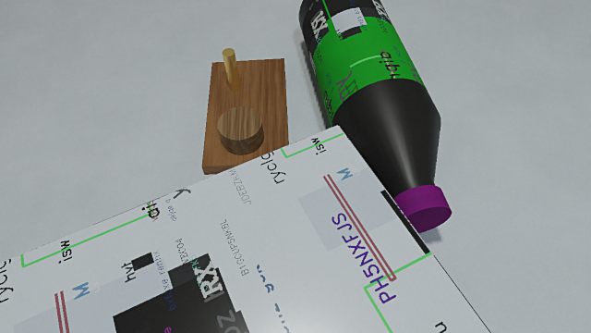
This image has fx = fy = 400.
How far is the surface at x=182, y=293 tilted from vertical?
90 deg

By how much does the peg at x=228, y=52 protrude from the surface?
3.4 cm

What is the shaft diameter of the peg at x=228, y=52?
0.9 cm

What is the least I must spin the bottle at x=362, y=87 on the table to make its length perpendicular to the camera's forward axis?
79 deg

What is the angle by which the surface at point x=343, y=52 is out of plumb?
57 deg

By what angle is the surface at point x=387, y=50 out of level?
14 deg

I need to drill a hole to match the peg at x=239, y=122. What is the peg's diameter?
2.9 cm

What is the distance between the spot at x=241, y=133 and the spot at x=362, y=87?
8.2 cm

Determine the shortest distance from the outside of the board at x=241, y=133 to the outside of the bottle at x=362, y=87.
2.1 cm

